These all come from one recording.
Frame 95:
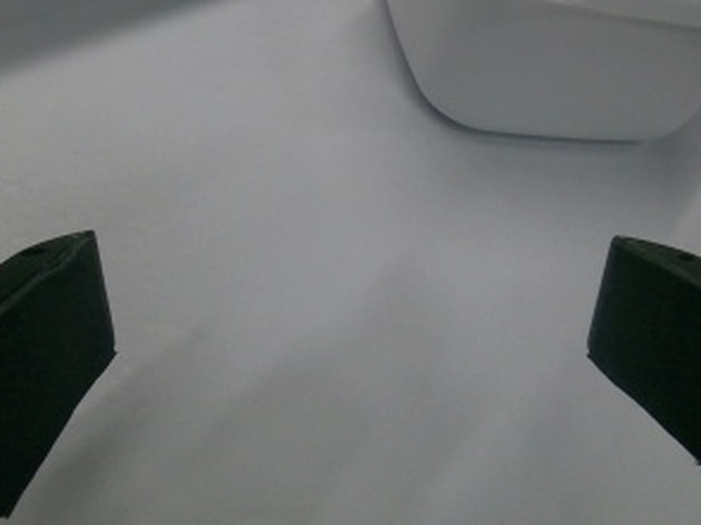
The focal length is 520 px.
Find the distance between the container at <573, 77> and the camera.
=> 17.2cm
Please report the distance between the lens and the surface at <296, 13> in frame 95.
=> 20.7cm
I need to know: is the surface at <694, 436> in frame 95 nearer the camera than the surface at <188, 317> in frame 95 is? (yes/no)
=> yes
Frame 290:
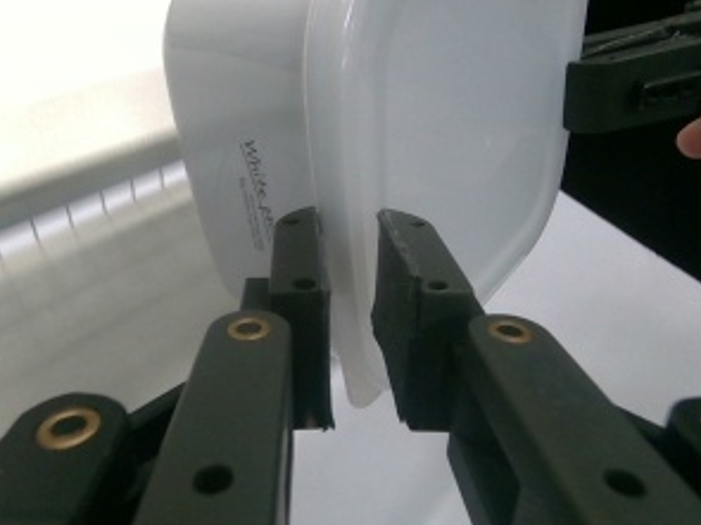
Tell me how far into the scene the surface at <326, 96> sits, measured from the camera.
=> 10.6cm
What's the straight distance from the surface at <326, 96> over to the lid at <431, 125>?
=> 5.4cm
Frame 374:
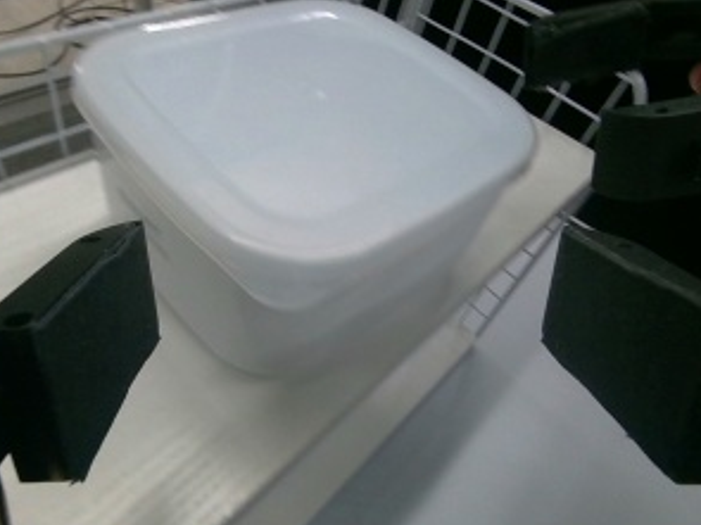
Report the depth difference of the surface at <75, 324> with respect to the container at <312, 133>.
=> -7.8cm
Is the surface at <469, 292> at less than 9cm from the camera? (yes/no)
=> no
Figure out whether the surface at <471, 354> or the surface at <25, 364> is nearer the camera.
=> the surface at <25, 364>
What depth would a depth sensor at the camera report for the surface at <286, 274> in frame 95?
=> 14.0cm
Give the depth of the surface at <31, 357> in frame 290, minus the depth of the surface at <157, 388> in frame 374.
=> 14.0cm
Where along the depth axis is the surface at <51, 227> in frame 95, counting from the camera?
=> 12.7cm
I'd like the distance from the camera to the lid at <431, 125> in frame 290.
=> 15.1cm
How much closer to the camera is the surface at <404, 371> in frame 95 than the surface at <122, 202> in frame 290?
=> 26.1cm
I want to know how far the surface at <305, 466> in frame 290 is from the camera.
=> 31.0cm
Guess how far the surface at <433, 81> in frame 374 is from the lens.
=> 18.5cm
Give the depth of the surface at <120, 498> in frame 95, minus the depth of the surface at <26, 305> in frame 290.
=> -21.1cm
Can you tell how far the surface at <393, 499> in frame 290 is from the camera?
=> 31.3cm
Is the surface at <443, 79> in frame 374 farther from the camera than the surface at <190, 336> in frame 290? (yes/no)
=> no
